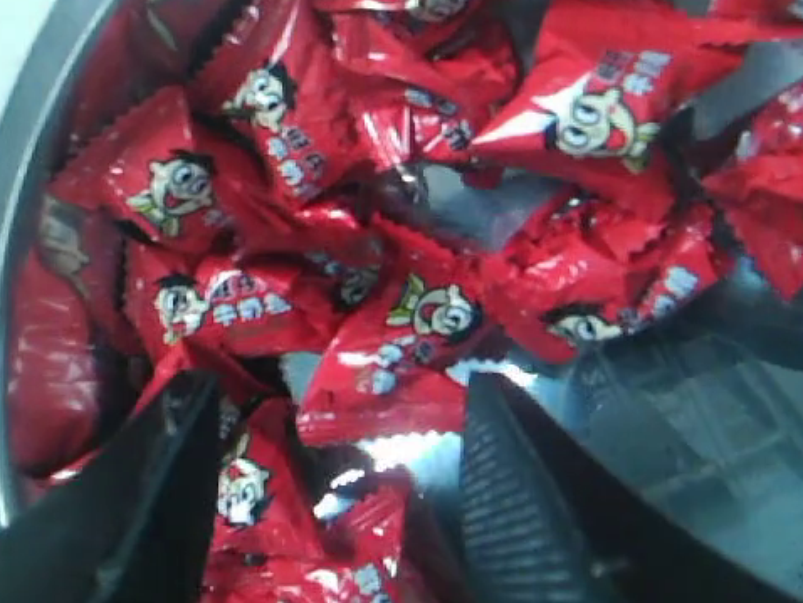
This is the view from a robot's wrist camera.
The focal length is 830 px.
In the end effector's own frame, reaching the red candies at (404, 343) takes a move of 1.0 cm right, 0.5 cm up and 1.6 cm forward.
